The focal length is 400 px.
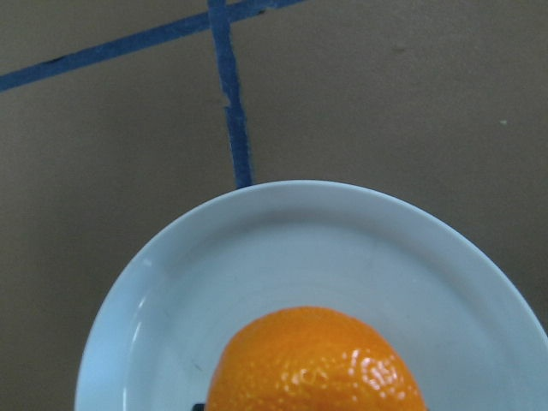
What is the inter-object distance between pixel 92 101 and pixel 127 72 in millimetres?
25

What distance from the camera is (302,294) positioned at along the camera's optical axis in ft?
0.57

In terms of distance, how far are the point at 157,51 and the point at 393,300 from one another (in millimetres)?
168

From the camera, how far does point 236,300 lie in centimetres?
17.8

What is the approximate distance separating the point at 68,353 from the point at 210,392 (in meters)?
0.10

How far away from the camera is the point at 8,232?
21.2 centimetres

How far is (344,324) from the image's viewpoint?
139 mm

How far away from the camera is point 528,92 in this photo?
16.7cm

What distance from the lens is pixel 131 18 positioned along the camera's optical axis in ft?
0.70

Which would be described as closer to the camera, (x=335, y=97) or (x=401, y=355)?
(x=401, y=355)

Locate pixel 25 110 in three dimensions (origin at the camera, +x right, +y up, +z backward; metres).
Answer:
(-0.139, 0.052, -0.220)

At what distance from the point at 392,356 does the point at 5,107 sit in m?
0.24

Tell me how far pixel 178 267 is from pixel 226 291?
0.03 meters

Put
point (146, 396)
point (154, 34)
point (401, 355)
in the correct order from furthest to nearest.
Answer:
point (154, 34) > point (146, 396) > point (401, 355)

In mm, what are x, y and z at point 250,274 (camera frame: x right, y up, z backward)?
(-11, -32, -178)

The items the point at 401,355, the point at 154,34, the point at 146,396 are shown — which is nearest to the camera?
the point at 401,355

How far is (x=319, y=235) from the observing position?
17.3 cm

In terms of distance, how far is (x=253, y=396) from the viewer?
11.7cm

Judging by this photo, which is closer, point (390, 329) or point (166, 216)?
point (390, 329)

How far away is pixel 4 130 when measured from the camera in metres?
0.22

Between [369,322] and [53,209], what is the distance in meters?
0.17

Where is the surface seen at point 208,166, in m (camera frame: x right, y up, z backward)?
(-0.032, 0.018, -0.193)

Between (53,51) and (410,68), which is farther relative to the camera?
(53,51)
